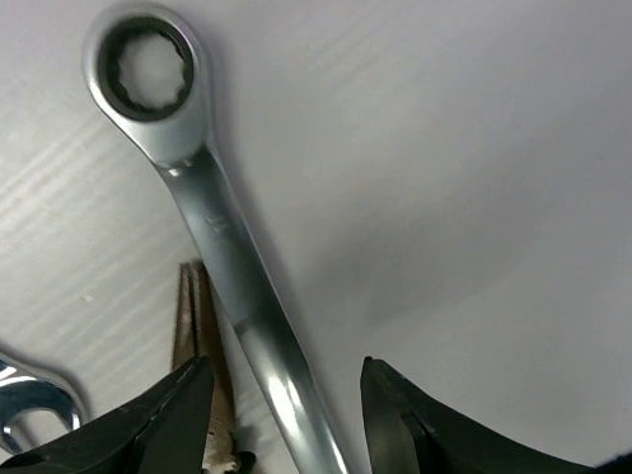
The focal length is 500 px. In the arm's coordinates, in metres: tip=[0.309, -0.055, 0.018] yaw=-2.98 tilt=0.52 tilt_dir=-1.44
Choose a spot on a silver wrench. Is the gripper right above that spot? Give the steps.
Silver wrench: pixel (174, 132)
Going straight down, the gripper lands at: (284, 359)
Offset right in the image: about -0.029 m
Offset up in the image: about 0.067 m
Image right, in the arm's axes = (cos(yaw), sin(yaw)) = (cos(-2.98), sin(-2.98)) = (-0.987, -0.161)
Image up, in the arm's axes = (-sin(yaw), cos(yaw)) = (0.161, -0.987)
Move = offset right * image right + offset up * image up = -0.029 * (-0.987, -0.161) + 0.067 * (0.161, -0.987) = (0.039, -0.061) m
Target = tip + move = (0.309, -0.055) + (0.039, -0.061) = (0.348, -0.116) m
Length of the move = sqrt(0.039^2 + (-0.061)^2) = 0.072 m
Lined up (within 0.02 m)? 0.072 >= 0.02, so no
